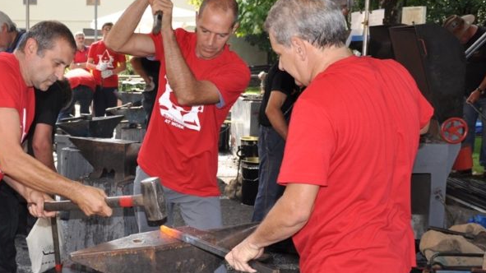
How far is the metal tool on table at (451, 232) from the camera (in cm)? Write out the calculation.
Opposite edges: (429, 228), (475, 237)
Actual size ≈ 32.2 cm
Apparent size = √((475 − 429)² + (237 − 228)²) = 47 px
Focal length ≈ 590 px
Depth = focal length × actual size ÷ apparent size = 590 × 32.2 ÷ 47 = 404.2 cm
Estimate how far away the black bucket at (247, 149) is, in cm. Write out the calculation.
Opposite edges: (247, 136), (247, 157)
Actual size ≈ 24.0 cm
Apparent size = 157 − 136 = 21 px
Depth = focal length × actual size ÷ apparent size = 590 × 24.0 ÷ 21 = 674.3 cm
